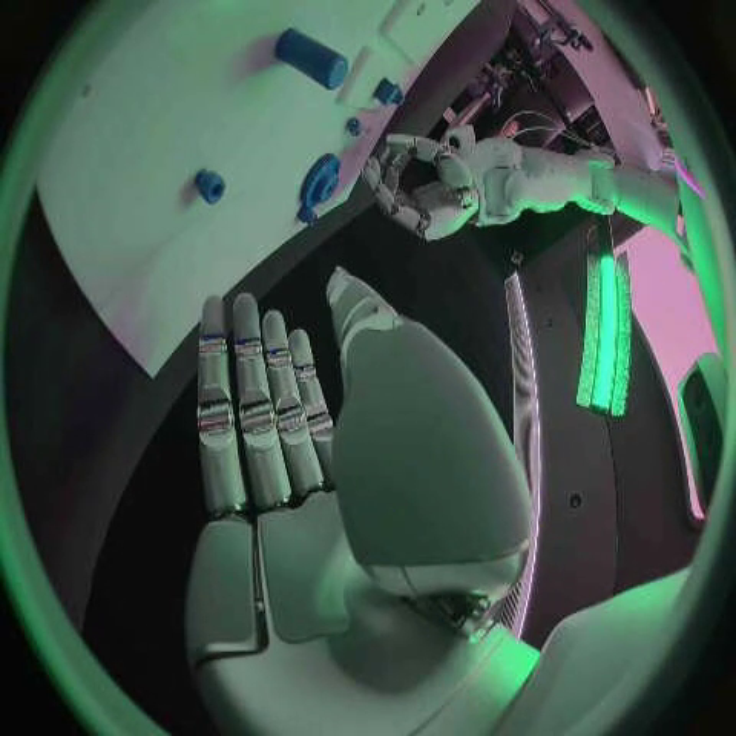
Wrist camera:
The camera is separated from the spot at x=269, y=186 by 145 mm.
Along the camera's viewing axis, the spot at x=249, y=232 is 166 mm out.
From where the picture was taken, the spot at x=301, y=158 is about 153 mm away.
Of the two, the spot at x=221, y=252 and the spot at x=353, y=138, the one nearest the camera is the spot at x=221, y=252.
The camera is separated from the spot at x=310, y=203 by 215 mm.
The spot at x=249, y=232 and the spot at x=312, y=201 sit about 90 mm from each other.
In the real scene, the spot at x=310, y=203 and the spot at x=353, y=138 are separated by 90 mm, point to point.
